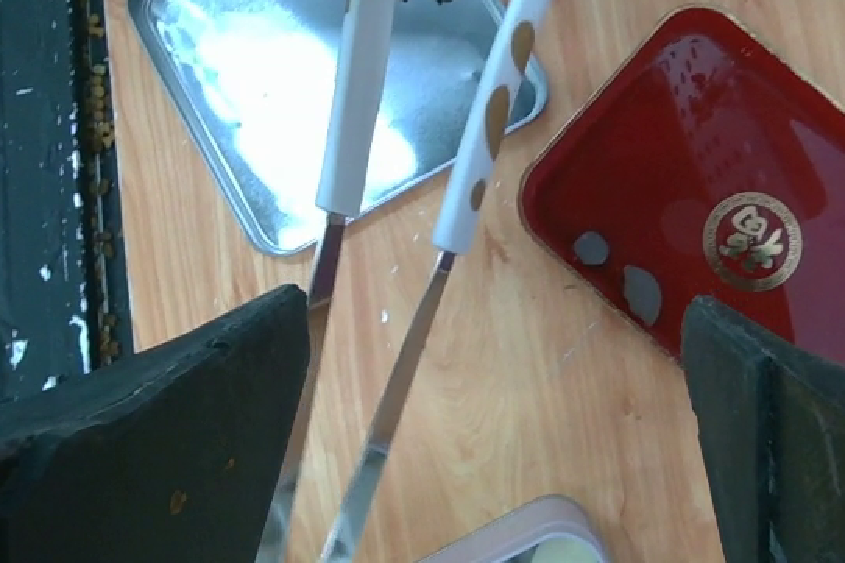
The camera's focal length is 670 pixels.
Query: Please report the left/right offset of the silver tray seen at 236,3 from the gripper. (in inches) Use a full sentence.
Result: The lateral offset of the silver tray seen at 236,3 from the gripper fingertips is 6.3 inches left.
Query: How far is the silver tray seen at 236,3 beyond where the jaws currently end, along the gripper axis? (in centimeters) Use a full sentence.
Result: Projected onto the approach axis, the distance from the fingertips to the silver tray seen at 236,3 comes to 26.3 centimeters.
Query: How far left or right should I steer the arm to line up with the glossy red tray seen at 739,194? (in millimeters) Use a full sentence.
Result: The sideways correction needed to align the end effector with the glossy red tray seen at 739,194 is 129 millimeters right.
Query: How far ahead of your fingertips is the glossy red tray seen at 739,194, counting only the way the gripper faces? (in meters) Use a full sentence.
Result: The gripper's remaining advance to be level with the glossy red tray seen at 739,194 is 0.174 meters.
